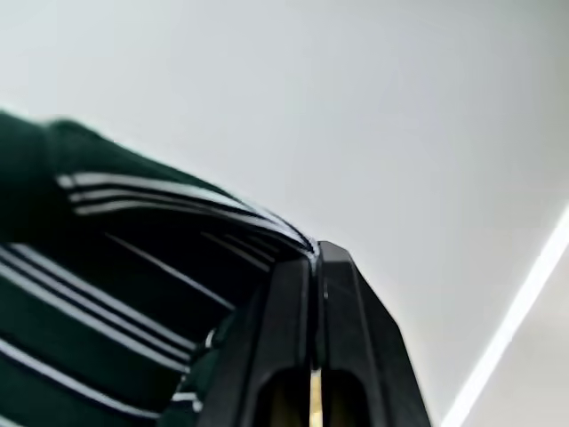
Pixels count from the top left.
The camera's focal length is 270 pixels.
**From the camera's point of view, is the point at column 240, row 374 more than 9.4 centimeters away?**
no

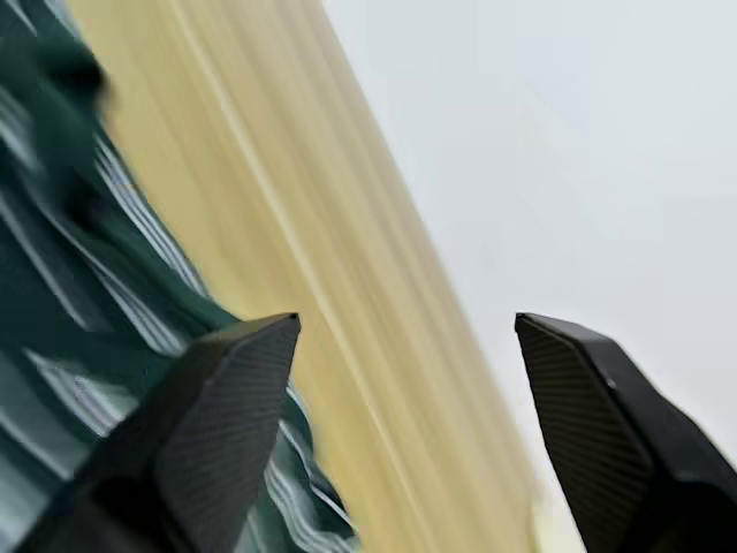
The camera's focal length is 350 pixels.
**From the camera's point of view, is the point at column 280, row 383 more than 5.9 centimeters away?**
yes

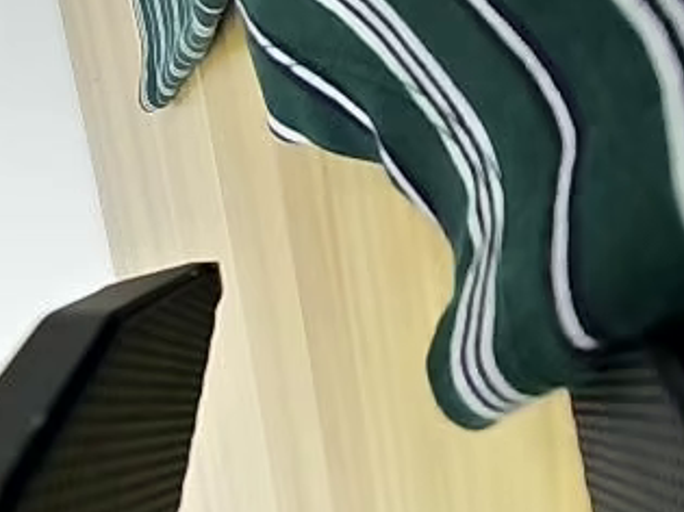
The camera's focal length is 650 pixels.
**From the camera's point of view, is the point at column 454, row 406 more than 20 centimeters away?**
no

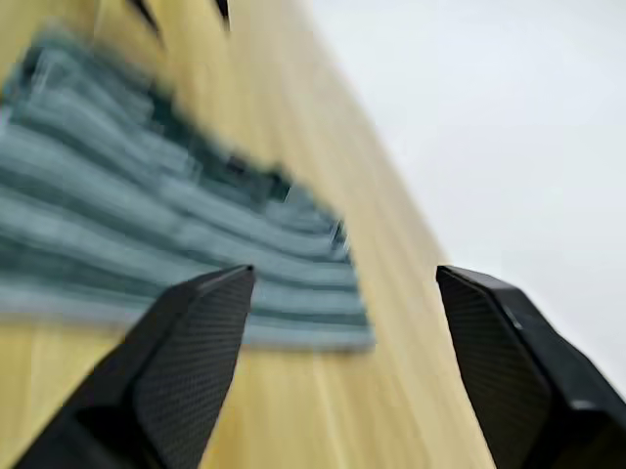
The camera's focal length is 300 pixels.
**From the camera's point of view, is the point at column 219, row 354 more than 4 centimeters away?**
yes

